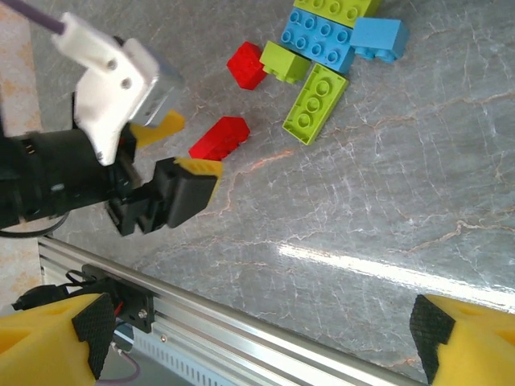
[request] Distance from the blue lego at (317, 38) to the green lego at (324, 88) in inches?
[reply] ~1.6 in
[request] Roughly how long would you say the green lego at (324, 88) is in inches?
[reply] ~2.5 in
